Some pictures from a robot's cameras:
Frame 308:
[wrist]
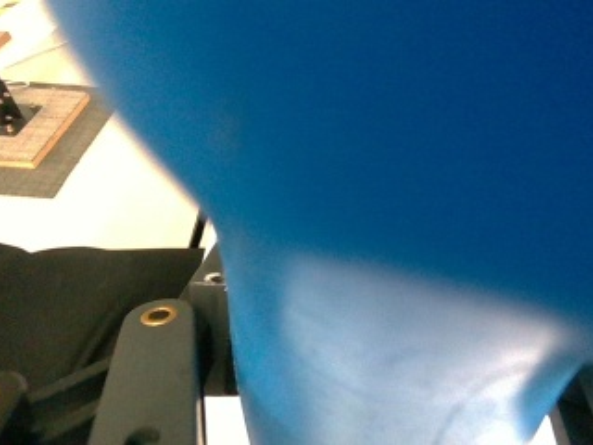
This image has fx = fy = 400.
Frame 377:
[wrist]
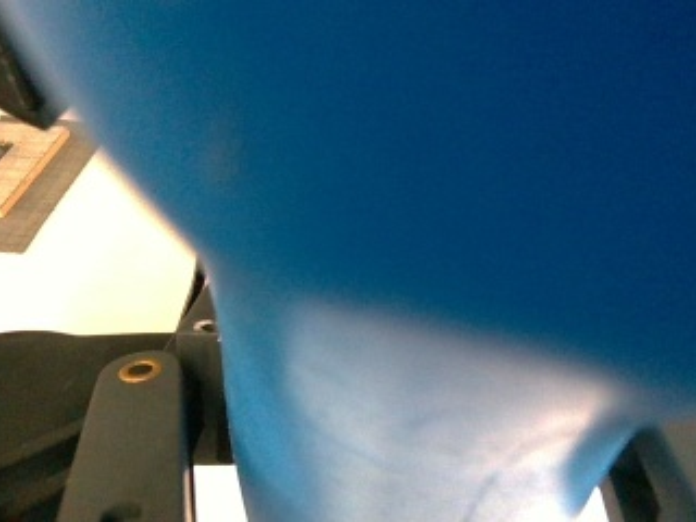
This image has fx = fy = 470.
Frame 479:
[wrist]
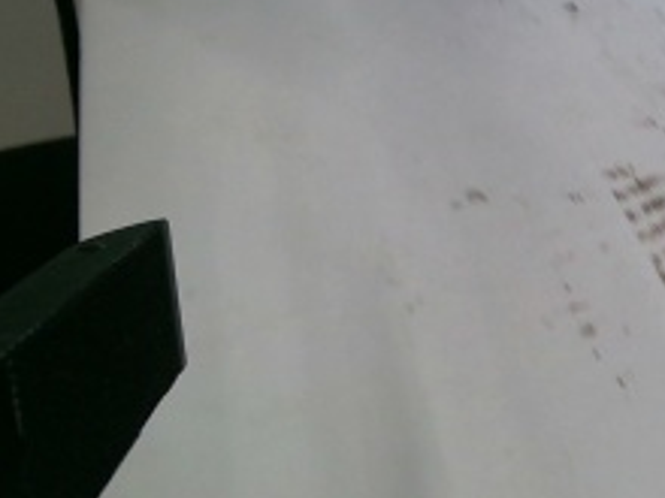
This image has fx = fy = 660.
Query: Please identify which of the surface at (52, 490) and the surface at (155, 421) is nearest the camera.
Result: the surface at (52, 490)
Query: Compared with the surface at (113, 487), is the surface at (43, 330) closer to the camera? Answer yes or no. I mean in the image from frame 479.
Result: yes
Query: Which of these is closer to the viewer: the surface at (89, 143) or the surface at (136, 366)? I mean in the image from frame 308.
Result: the surface at (136, 366)
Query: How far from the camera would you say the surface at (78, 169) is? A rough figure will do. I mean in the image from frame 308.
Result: 1182 millimeters
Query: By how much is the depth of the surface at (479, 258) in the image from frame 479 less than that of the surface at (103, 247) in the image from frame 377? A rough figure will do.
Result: 800 millimeters
